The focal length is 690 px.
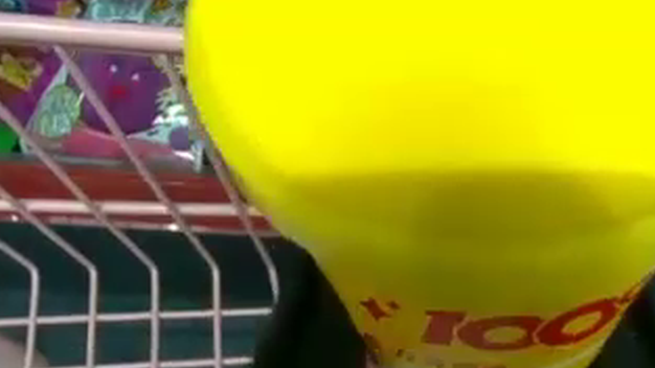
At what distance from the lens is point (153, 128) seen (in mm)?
420

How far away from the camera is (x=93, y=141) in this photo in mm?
424

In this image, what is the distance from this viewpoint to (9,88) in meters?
0.438

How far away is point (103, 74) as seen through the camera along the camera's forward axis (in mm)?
438
